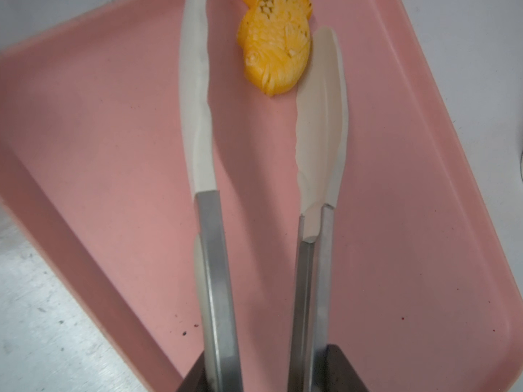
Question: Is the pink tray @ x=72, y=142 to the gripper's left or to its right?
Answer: left

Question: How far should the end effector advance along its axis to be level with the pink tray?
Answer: 54 mm

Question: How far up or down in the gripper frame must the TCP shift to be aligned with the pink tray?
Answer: up by 69 mm

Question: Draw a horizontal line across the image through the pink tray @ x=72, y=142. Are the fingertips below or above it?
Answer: below

